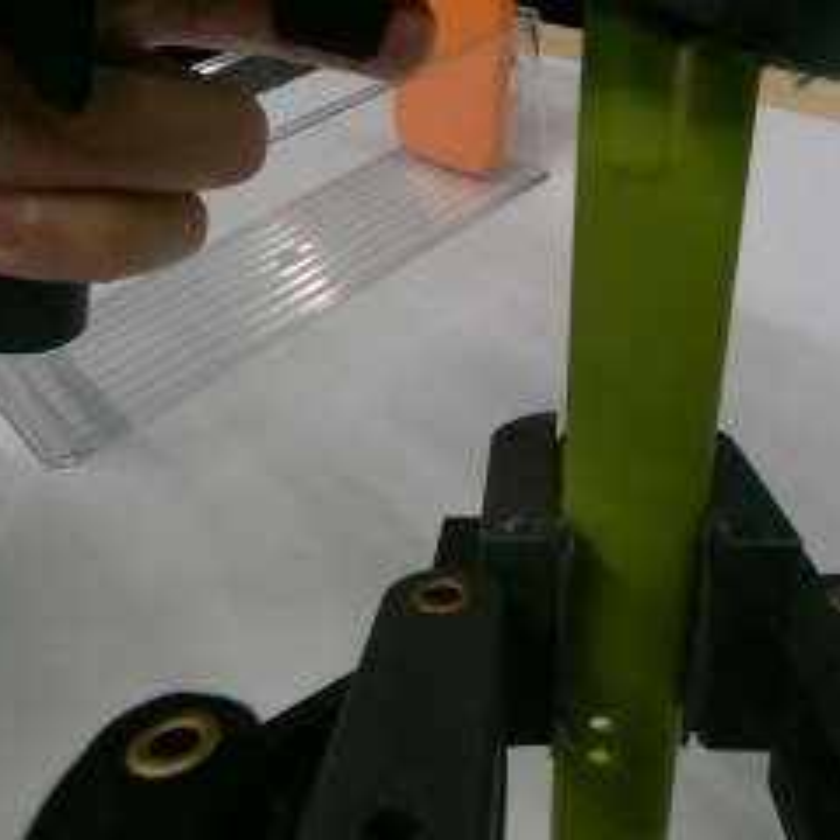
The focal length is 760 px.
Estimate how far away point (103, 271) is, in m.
0.15
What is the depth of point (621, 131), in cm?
6.6
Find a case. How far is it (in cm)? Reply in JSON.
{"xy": [645, 351], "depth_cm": 7.2}
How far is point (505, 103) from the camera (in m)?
0.35
